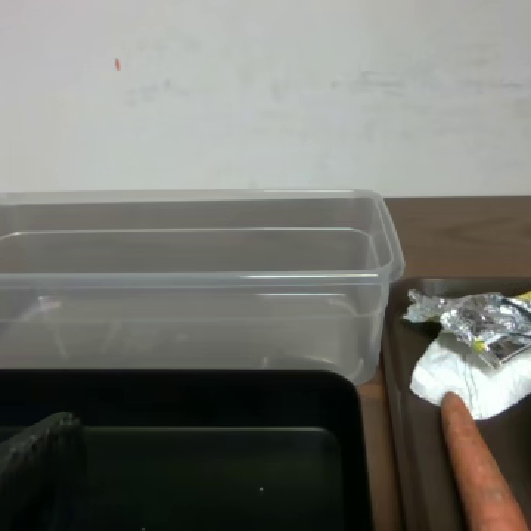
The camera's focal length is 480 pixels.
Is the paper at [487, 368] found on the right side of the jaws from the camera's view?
Yep.

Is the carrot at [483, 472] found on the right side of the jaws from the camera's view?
Yep.

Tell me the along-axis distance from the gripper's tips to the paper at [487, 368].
18.5 cm.

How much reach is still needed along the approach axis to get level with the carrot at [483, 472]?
10.4 cm.

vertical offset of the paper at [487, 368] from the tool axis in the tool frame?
Down 12.9 cm.

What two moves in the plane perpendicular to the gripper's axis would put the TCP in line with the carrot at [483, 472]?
Right 8.8 cm; down 13.3 cm.

